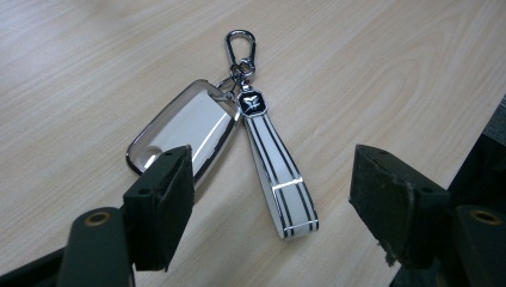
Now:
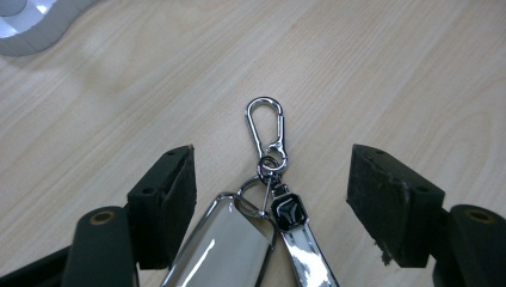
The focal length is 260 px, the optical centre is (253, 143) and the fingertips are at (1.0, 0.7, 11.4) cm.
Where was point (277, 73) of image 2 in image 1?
[254, 18]
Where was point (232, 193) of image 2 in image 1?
[206, 80]
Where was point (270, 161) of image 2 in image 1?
[240, 70]
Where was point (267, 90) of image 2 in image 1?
[245, 28]
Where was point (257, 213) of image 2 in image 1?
[225, 96]
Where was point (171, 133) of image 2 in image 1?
[163, 48]
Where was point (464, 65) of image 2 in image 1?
[402, 28]
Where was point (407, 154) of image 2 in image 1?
[353, 81]
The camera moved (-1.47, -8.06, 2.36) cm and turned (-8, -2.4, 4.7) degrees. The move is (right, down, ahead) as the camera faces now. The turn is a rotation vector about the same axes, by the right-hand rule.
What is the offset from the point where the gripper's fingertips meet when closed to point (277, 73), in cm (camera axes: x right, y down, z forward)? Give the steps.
Same point in image 1: (254, 18)
Lens distortion: small
Without the rotation = (254, 18) rotated by (8, 2.4, -4.7) degrees = (253, -30)
Disparity in y = -30 - 73 = -103 px
Pixels from centre = -30 - 143 = -173 px
Depth = (focal length * move down - pixels from centre * move ahead) / disparity = (260 * (-8.06) - (-173) * 2.36) / (-103) = (-2095.6 - (-408.28)) / (-103) = -1687.32 / (-103) = 16.4 cm
Right of the camera = (x - centre x) * depth / focal length = (277 - 253) * 16.4 / 260 = 1.5 cm
Down from the camera = (y - centre y) * depth / focal length = (73 - 143) * 16.4 / 260 = -4.4 cm
From the fingertips = (right, down, depth) - fingertips = (1.5, -4.4, 16.4) - (1.0, 0.7, 11.4) = (0.5, -5.1, 5.0) cm
Would the fingertips close on that exact spot? no
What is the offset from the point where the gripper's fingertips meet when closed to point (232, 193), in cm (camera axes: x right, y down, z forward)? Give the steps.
Same point in image 1: (206, 80)
Lens distortion: small
Without the rotation = (206, 80) rotated by (8, 2.4, -4.7) degrees = (209, 44)
Disparity in y = 44 - 193 = -149 px
Pixels from centre = 44 - 143 = -99 px
Depth = (focal length * move down - pixels from centre * move ahead) / disparity = (260 * (-8.06) - (-99) * 2.36) / (-149) = (-2095.6 - (-233.64)) / (-149) = -1861.96 / (-149) = 12.5 cm
Right of the camera = (x - centre x) * depth / focal length = (232 - 253) * 12.5 / 260 = -1.0 cm
Down from the camera = (y - centre y) * depth / focal length = (193 - 143) * 12.5 / 260 = 2.4 cm
From the fingertips = (right, down, depth) - fingertips = (-1.0, 2.4, 12.5) - (1.0, 0.7, 11.4) = (-2.0, 1.7, 1.1) cm
Would the fingertips close on that exact spot? no
